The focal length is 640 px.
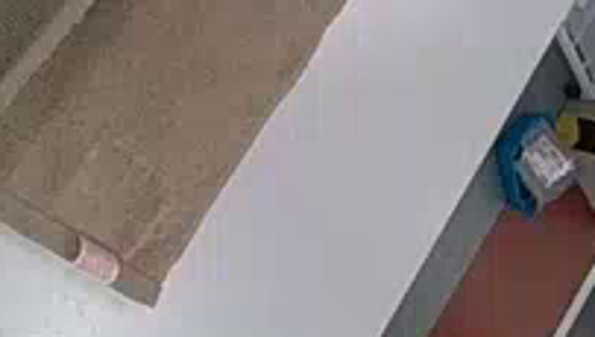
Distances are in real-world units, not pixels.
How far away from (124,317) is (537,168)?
1.96 metres

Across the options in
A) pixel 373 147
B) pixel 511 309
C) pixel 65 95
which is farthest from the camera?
pixel 511 309

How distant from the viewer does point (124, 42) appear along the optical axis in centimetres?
33.0

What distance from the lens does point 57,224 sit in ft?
1.09

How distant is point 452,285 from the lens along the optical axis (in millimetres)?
2213

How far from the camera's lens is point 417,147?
0.53m

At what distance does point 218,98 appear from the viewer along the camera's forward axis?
0.38 metres

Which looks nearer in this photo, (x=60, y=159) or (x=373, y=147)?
(x=60, y=159)

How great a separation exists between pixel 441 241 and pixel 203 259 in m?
1.76

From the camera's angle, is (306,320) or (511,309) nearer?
(306,320)

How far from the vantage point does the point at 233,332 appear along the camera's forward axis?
451 mm

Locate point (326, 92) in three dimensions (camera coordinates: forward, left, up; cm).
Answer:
(44.5, -1.9, 5.3)

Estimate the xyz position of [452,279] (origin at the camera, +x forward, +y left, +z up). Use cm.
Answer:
(220.1, -49.2, -35.7)

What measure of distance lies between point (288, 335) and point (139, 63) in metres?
0.25

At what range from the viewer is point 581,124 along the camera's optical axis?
7.624ft

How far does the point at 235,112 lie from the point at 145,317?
140mm

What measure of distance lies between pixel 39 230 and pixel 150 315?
10.3 centimetres

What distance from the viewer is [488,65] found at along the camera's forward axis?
1.843 ft

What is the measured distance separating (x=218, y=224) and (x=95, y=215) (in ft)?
0.30

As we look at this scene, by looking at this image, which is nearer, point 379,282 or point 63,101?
point 63,101

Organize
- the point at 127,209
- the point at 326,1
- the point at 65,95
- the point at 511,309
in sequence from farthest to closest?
the point at 511,309 → the point at 326,1 → the point at 127,209 → the point at 65,95

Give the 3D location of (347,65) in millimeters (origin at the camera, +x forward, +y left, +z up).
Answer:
(451, -33, 72)

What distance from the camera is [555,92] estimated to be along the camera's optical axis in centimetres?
230.7
